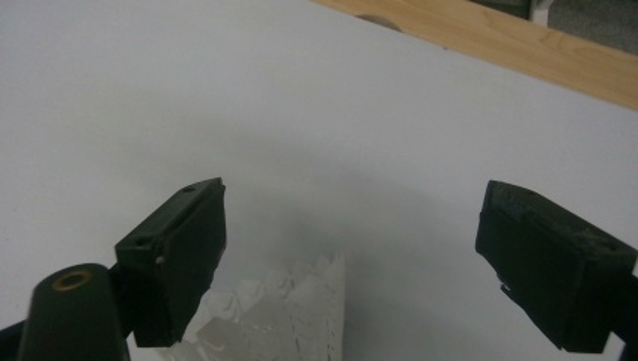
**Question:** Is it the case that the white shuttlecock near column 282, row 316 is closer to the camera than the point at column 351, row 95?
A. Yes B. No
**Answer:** A

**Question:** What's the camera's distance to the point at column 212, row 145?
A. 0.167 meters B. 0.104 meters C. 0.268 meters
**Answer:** A

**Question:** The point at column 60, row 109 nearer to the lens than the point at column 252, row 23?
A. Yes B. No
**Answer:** A

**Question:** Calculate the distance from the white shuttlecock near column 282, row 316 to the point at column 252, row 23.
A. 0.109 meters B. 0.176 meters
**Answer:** B

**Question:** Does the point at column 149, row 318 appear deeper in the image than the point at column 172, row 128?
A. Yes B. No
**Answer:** B

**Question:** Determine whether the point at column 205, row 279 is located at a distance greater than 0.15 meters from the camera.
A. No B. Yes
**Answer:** A

